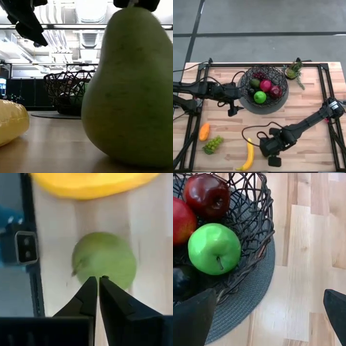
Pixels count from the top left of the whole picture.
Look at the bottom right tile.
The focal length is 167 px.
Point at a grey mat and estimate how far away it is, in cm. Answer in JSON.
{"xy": [244, 301], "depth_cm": 29.9}
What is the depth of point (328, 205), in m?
0.394
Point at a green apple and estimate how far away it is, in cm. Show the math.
Position in the image: (214, 248)
Edges: (188, 249), (241, 249)
Apparent size = 241 − 188 = 53 px
Actual size ≈ 7.9 cm
Distance = focal length × actual size ÷ apparent size = 167 × 7.9 ÷ 53 = 24.9 cm
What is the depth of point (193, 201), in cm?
27.5
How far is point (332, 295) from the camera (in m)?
0.095
